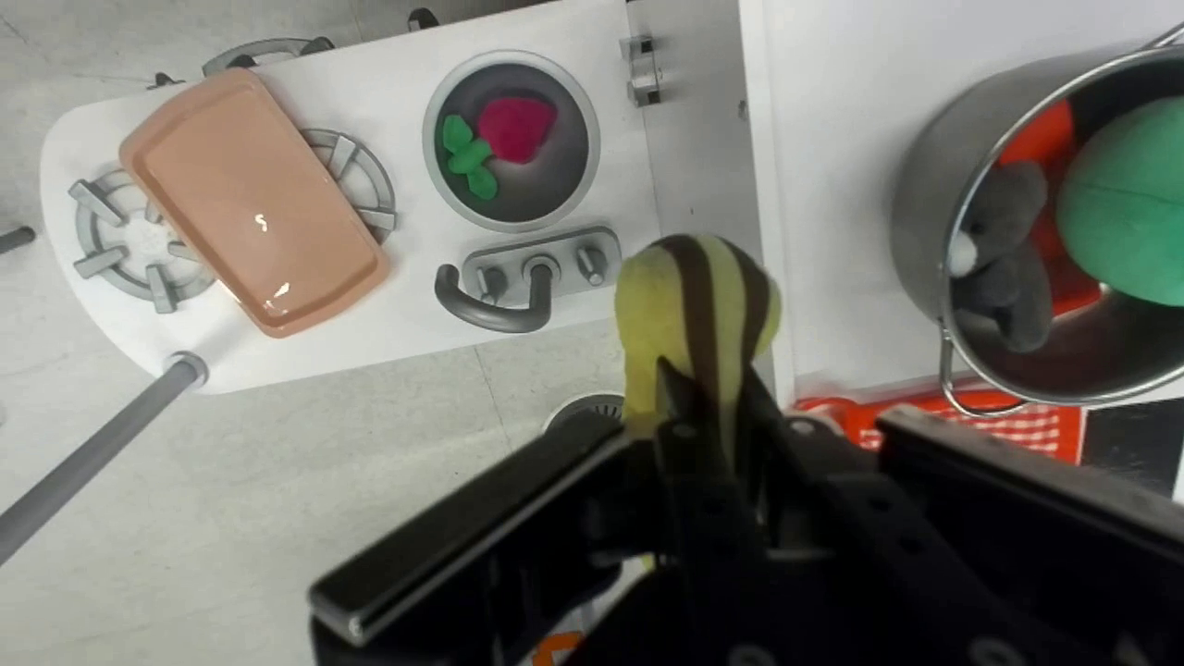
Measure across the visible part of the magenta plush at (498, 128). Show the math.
Physical size ≈ 10.1 cm
Edges: (454, 173), (529, 98)
Size in the image = sqrt((529 - 454)^2 + (173 - 98)^2) = 106 px
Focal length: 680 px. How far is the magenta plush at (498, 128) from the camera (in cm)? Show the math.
Distance from the camera = focal length * physical size / size in the image = 680 * 10.1 / 106 = 64.8 cm
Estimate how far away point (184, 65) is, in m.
1.03
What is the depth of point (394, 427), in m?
1.30
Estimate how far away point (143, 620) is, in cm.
149.5
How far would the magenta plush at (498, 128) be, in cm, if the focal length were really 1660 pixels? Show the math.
Distance from the camera = focal length * physical size / size in the image = 1660 * 10.1 / 106 = 158.2 cm
